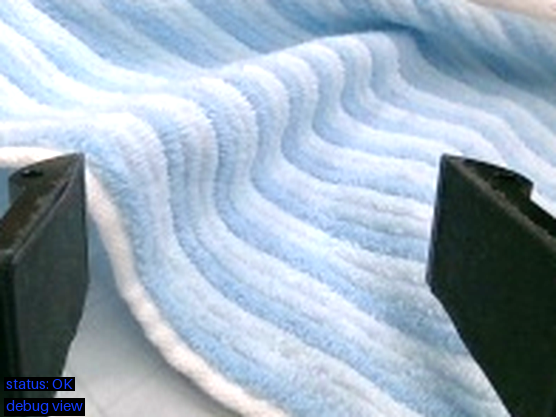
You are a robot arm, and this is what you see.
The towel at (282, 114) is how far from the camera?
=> About 18.2cm.
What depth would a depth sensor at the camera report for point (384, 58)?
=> About 22.1cm.
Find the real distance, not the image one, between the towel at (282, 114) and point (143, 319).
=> About 7.5cm.
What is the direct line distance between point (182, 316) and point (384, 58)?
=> About 12.6cm.
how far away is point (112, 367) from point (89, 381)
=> About 0.6cm.
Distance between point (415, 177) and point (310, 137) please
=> About 3.3cm.
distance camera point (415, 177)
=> About 19.0cm.
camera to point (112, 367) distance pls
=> About 14.3cm.
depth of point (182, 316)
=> About 14.3cm.
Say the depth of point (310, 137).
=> About 19.3cm.
